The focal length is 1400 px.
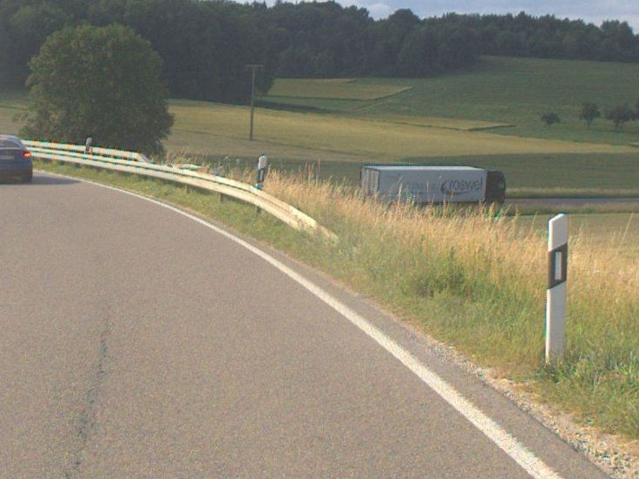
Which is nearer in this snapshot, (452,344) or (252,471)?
(252,471)

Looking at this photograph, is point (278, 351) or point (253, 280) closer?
point (278, 351)

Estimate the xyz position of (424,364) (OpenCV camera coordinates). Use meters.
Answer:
(0.72, 0.82, 9.87)

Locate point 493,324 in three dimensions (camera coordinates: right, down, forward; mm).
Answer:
(1374, 636, 11390)

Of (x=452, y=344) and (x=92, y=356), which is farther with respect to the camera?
(x=452, y=344)

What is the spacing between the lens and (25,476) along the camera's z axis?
257 inches

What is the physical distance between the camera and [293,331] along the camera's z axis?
11.5 metres

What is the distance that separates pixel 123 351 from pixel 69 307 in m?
3.02

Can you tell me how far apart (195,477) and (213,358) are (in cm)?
368

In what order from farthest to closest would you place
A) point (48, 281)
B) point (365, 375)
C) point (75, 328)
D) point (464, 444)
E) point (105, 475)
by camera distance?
point (48, 281), point (75, 328), point (365, 375), point (464, 444), point (105, 475)

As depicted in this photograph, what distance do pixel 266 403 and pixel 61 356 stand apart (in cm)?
248

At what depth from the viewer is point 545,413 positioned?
823cm

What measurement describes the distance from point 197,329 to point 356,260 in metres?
5.05

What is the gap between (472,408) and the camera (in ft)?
27.1

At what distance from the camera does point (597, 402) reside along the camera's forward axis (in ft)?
27.3

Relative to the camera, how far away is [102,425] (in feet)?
25.1

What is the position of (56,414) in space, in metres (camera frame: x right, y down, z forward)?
(-1.50, 0.96, 7.98)

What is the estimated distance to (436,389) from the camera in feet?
29.1

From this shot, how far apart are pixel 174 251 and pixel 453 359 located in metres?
10.00

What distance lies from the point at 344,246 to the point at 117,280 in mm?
3198

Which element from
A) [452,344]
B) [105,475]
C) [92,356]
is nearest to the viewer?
[105,475]

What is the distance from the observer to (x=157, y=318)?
12.5m

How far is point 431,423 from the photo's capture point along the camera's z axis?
784 cm
